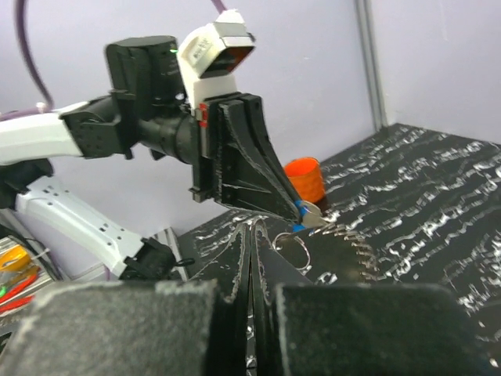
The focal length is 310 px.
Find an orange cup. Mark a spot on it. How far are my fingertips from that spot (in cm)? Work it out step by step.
Where the fingertips would meet: pixel (249, 231), depth ~ 14.9 cm
Orange cup: pixel (303, 172), depth ~ 74.0 cm
Forward = object depth - fingertip depth = 74.0 - 14.9 = 59.1 cm
Right of the fingertips ~ 12.2 cm
Down from the fingertips ~ -6.4 cm
Total distance = sqrt(forward**2 + right**2 + down**2) = sqrt(59.1**2 + 12.2**2 + (-6.4)**2) = 60.7 cm
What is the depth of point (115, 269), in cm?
48.9
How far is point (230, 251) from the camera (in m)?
0.107
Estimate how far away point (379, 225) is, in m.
0.591
